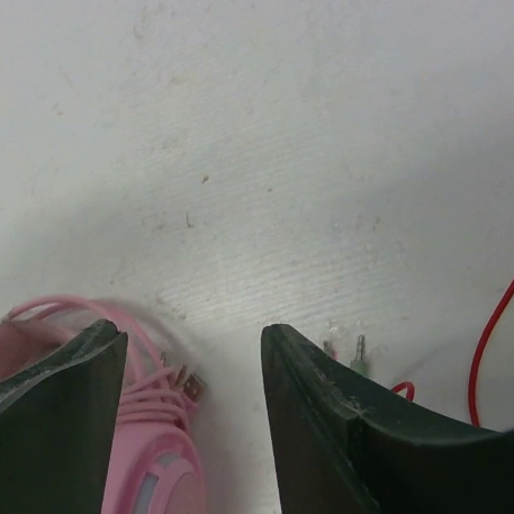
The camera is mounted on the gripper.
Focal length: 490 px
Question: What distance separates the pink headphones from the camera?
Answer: 8.7 inches.

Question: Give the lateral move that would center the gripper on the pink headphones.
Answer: 0.7 inches to the left.

